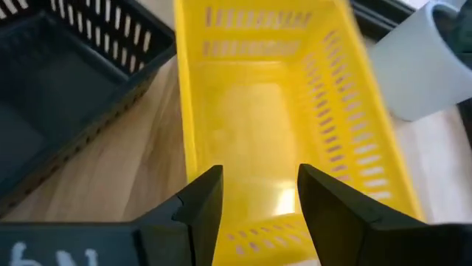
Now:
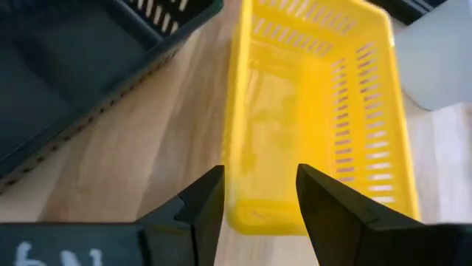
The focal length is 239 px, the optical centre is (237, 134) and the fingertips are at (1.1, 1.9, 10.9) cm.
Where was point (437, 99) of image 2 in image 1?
[417, 108]
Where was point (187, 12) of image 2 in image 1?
[150, 52]
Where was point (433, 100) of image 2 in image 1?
[413, 110]
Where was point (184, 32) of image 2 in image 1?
[150, 71]
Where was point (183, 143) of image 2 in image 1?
[156, 182]
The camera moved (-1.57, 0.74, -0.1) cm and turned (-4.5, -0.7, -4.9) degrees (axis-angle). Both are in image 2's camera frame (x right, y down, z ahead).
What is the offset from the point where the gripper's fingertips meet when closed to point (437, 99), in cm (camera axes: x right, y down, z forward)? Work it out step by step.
Match in image 1: (417, 108)
Lens distortion: small, but the point shifts too little to triangulate reliably
Depth by eye ≈ 25.0 cm
Right of the camera ≈ 21.2 cm
Down from the camera ≈ -3.7 cm
Offset = (right, down, depth) - fingertips = (21.2, -3.7, 25.0) - (1.1, 1.9, 10.9) = (20.1, -5.6, 14.1) cm
Would the fingertips close on that exact spot? no
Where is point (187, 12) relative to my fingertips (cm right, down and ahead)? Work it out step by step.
Match in image 1: (150, 52)
Lens distortion: small
Without the rotation = (150, 52) rotated by (4.5, 0.7, 4.9) degrees = (159, 23)
Shift in x = 159 - 187 = -28 px
Pixels from centre = 159 - 237 = -78 px
Depth = (focal length · move right - pixels from centre · move ahead) / shift = (239 · (-1.57) - (-78) · (-0.1)) / (-28) = (-375.23 - 7.8) / (-28) = -383.03 / (-28) = 13.7 cm
Right of the camera = (x - centre x) · depth / focal length = (187 - 237) · 13.7 / 239 = -2.9 cm
Down from the camera = (y - centre y) · depth / focal length = (12 - 134) · 13.7 / 239 = -7.0 cm
Offset = (right, down, depth) - fingertips = (-2.9, -7.0, 13.7) - (1.1, 1.9, 10.9) = (-4.0, -8.9, 2.8) cm
Would the fingertips close on that exact spot? no
